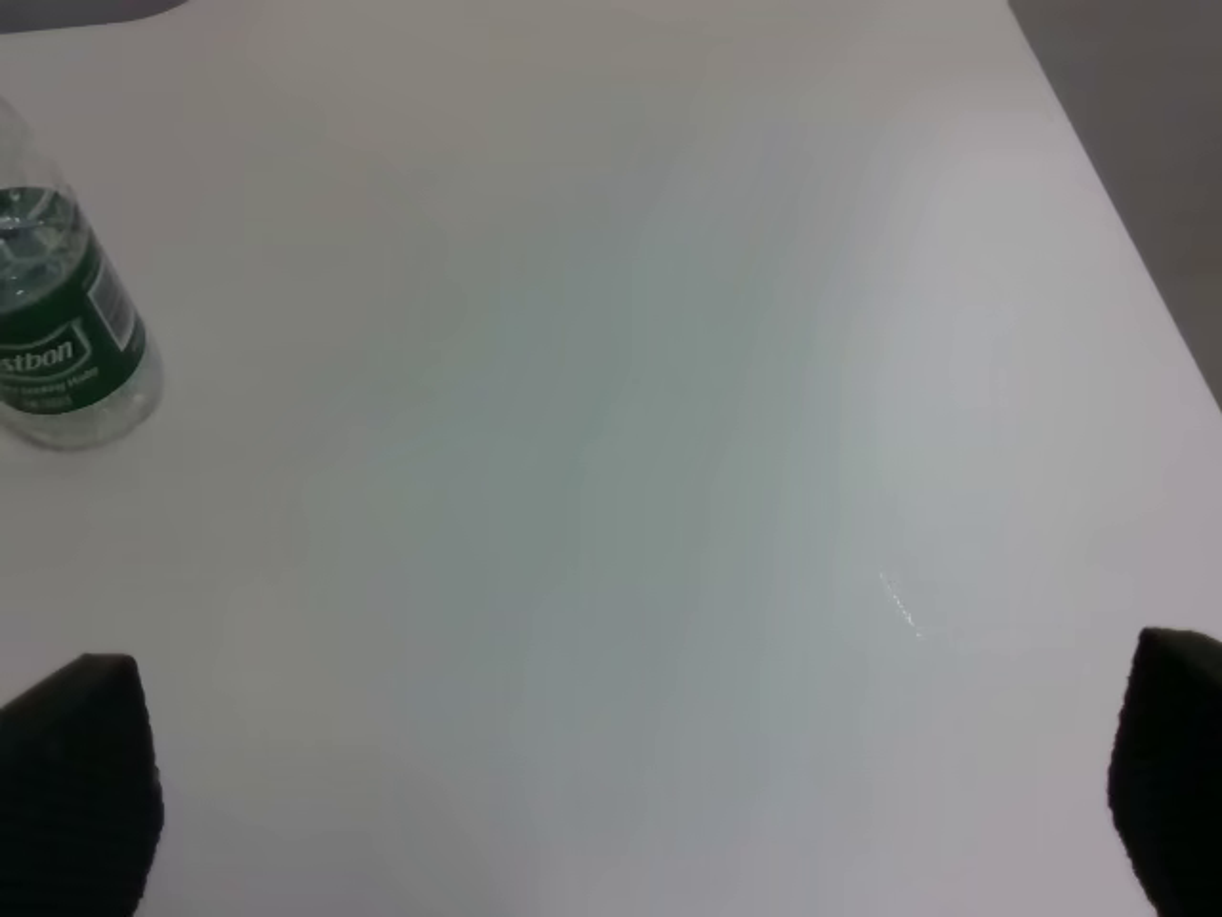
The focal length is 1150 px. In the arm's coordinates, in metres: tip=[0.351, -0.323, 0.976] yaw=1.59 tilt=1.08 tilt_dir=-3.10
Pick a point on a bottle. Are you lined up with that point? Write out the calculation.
Bottle: pixel (79, 352)
Going straight down, the gripper lands: below the image
Gap right in the image: about -0.174 m
Gap up in the image: about 0.207 m
Image right, in the arm's axes = (cos(yaw), sin(yaw)) = (cos(1.59), sin(1.59)) = (-0.019, 1.000)
Image up, in the arm's axes = (-sin(yaw), cos(yaw)) = (-1.000, -0.019)
Move = gap right * image right + gap up * image up = -0.174 * (-0.019, 1.000) + 0.207 * (-1.000, -0.019) = (-0.204, -0.178) m
Target = tip + move = (0.351, -0.323) + (-0.204, -0.178) = (0.147, -0.501) m
Distance to move = sqrt((-0.204)^2 + (-0.178)^2) = 0.271 m
Lined up (within 0.02 m)? 0.271 >= 0.02, so no
